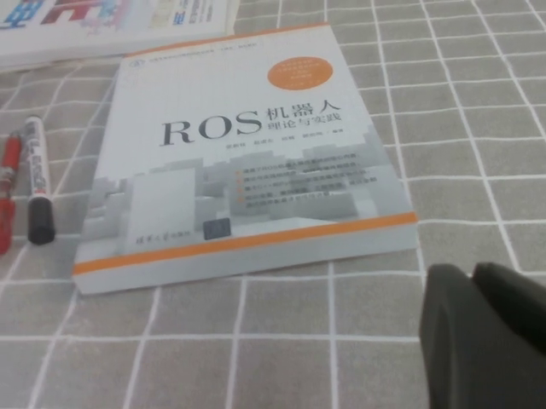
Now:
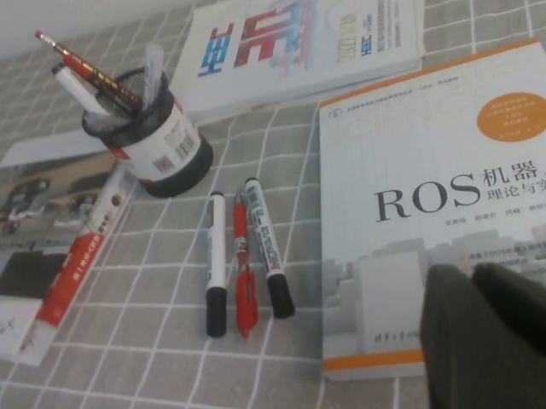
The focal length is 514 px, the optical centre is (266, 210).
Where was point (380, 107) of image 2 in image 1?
[182, 60]
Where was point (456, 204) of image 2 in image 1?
[239, 133]
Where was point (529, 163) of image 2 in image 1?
[307, 104]
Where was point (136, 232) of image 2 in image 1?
out of view
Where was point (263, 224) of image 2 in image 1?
[35, 153]
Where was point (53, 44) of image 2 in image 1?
out of view
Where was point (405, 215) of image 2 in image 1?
[189, 140]
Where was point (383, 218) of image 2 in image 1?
[167, 143]
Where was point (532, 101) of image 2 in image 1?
[316, 62]
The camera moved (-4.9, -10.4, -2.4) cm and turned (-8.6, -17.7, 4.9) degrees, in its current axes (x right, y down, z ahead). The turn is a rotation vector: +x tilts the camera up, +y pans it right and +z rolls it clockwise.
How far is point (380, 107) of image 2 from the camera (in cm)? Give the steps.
Same point in image 1: (182, 60)
Lens distortion: small
With the camera's turn undone = (182, 60) rotated by (8.6, 17.7, -4.9) degrees = (325, -26)
Shift in y = -26 − 107 = -133 px
Pixels from centre = -26 − 210 = -236 px
Depth = (focal length × move down − pixels from centre × move ahead) ÷ shift = (514 × (-10.4) − (-236) × (-2.4)) ÷ (-133) = (-5345.6 − 566.4) ÷ (-133) = -5912 ÷ (-133) = 44.5 cm
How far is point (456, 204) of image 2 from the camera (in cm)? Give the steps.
Same point in image 1: (239, 133)
Lens distortion: small
With the camera's turn undone = (239, 133) rotated by (8.6, 17.7, -4.9) degrees = (392, 43)
Shift in y = 43 − 204 = -161 px
Pixels from centre = 43 − 210 = -167 px
Depth = (focal length × move down − pixels from centre × move ahead) ÷ shift = (514 × (-10.4) − (-167) × (-2.4)) ÷ (-161) = (-5345.6 − 400.8) ÷ (-161) = -5746.4 ÷ (-161) = 35.7 cm
